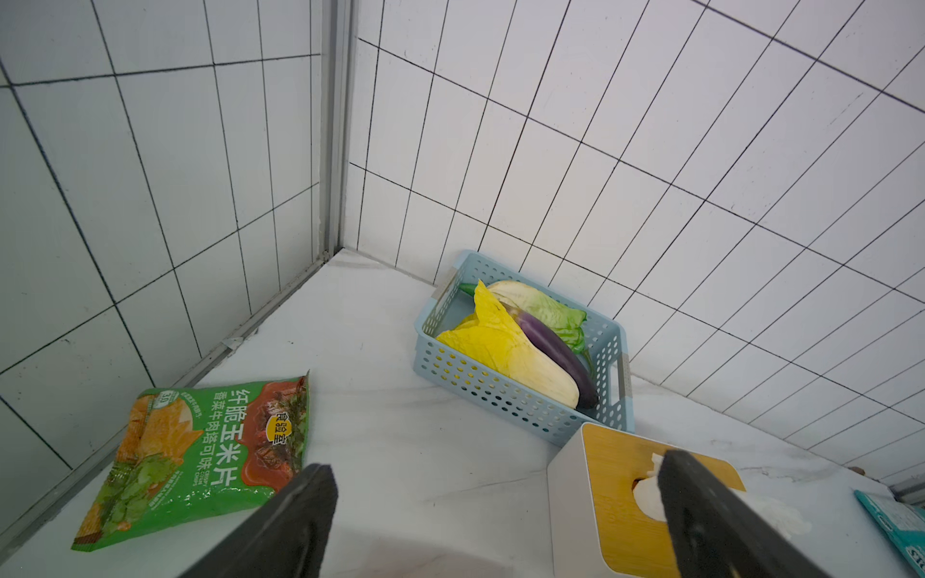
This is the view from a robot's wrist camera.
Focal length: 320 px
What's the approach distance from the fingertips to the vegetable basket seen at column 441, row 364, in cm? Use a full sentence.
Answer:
Moving straight along its axis, the tool tip reaches the level of the vegetable basket seen at column 441, row 364 after 26.4 cm.
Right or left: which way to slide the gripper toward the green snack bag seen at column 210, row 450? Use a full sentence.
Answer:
Relative to my fingers, the green snack bag seen at column 210, row 450 is on my left.
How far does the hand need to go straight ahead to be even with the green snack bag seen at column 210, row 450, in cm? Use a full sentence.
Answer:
Along the tool axis, the green snack bag seen at column 210, row 450 sits beyond the tool tip by 13.0 cm.
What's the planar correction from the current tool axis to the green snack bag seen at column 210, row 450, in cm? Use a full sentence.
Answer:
To line the gripper up with the green snack bag seen at column 210, row 450 in its own frame, it should move 23.3 cm to the left and 15.5 cm down.
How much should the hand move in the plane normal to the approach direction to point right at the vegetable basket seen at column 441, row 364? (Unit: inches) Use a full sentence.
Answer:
To center the vegetable basket seen at column 441, row 364 on the tool axis, the gripper moves 1.8 in to the left and 6.9 in down.
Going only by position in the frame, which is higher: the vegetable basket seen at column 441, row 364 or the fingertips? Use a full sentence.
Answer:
In the frame, the vegetable basket seen at column 441, row 364 appears higher than the fingertips.
